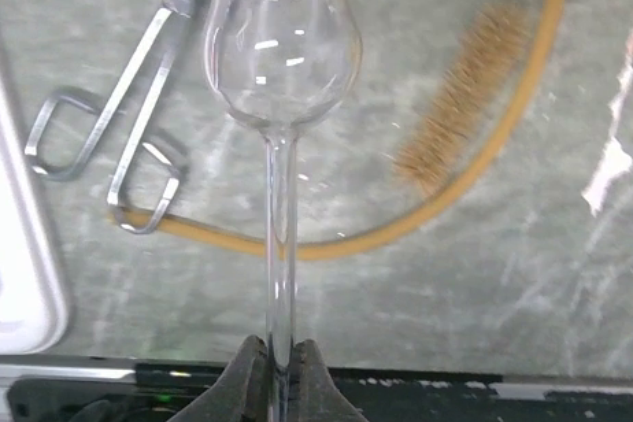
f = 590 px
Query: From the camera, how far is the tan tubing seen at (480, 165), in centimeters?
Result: 29.4cm
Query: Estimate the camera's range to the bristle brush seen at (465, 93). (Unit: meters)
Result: 0.279m
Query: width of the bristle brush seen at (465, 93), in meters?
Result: 0.025m
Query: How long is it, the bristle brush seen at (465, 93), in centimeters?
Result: 9.2cm
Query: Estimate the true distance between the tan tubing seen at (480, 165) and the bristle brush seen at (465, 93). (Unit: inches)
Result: 1.4in
